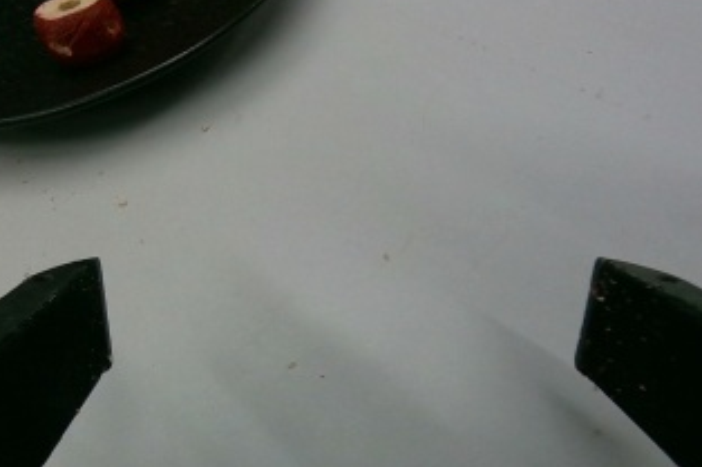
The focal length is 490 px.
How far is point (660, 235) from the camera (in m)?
0.123
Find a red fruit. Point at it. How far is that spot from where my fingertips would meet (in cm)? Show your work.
Where the fingertips would meet: pixel (334, 267), depth ≈ 11.2 cm
Red fruit: pixel (79, 21), depth ≈ 17.3 cm
Ahead = object depth - fingertip depth = 17.3 - 11.2 = 6.1 cm
Right of the fingertips ≈ -8.6 cm
Down from the fingertips ≈ -8.4 cm
Distance = sqrt(ahead^2 + right^2 + down^2) = sqrt(6.1^2 + (-8.6)^2 + (-8.4)^2) = 13.5 cm
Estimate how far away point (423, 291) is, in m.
0.125
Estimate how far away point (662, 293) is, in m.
0.070
